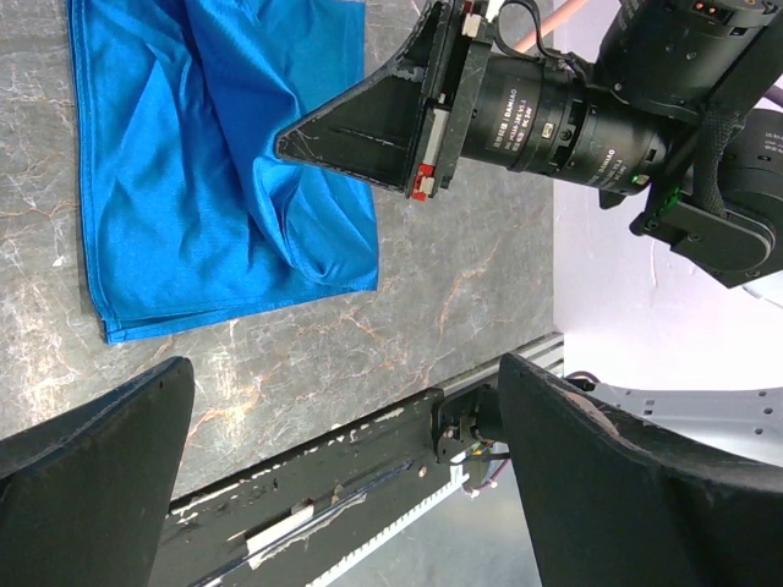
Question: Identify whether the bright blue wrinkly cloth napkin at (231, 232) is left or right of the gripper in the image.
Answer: left

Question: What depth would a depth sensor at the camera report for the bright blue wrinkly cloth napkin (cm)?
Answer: approx. 36.7 centimeters

